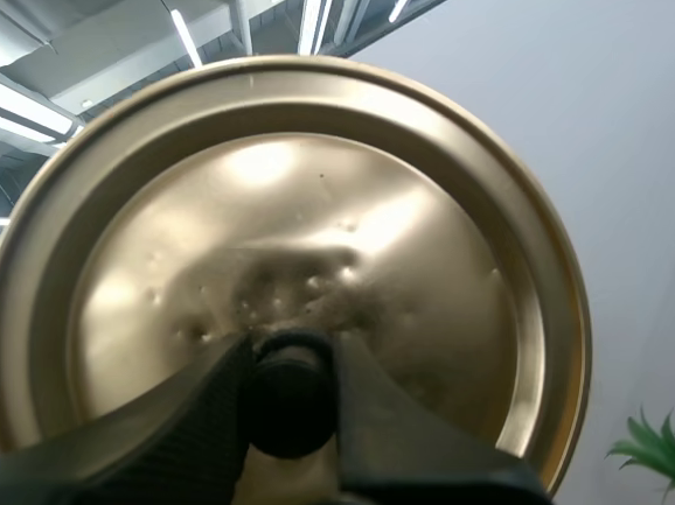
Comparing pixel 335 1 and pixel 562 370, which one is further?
pixel 335 1

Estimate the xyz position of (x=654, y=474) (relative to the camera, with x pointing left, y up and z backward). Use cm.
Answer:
(-37.0, -25.9, -52.2)

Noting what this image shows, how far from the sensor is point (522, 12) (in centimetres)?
43.9

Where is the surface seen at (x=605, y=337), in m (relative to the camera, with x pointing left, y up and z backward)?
(-0.298, -0.095, -0.497)

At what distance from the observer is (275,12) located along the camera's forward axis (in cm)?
422.2

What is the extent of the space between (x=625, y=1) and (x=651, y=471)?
0.526m

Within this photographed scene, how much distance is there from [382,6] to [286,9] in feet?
2.955

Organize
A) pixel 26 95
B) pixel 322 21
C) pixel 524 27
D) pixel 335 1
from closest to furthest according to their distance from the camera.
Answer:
pixel 524 27
pixel 26 95
pixel 322 21
pixel 335 1

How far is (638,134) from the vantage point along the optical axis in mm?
478

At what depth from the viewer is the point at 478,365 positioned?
0.515 ft

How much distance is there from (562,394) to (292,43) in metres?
4.669

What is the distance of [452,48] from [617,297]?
32.4 cm

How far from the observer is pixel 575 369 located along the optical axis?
15.4 cm

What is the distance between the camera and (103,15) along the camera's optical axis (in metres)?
2.572

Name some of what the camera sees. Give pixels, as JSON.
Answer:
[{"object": "lid", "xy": [431, 261]}]

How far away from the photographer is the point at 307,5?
112.51 inches

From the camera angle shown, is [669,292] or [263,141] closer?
[263,141]

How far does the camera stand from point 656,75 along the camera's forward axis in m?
0.474
